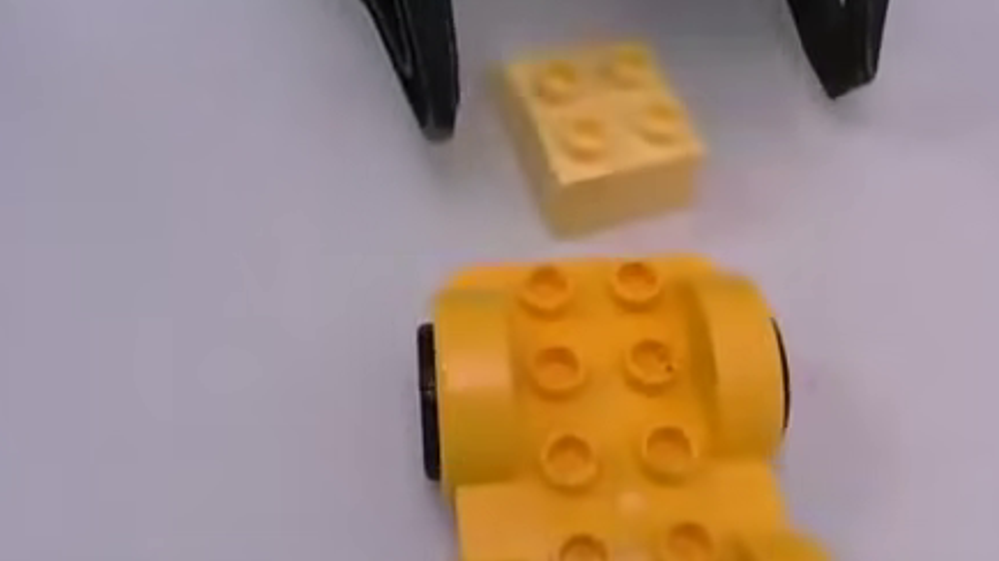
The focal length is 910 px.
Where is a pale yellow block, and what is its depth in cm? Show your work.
Position in the image: (606, 141)
Endpoints: (581, 45), (627, 219)
Span in pixels = √((627 - 581)² + (219 - 45)²) = 180 px
True span ≈ 3.9 cm
Depth = focal length × true span / span in pixels = 910 × 3.9 / 180 = 19.7 cm
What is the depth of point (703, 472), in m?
0.15
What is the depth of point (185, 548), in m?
0.15
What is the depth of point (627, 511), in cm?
14.1
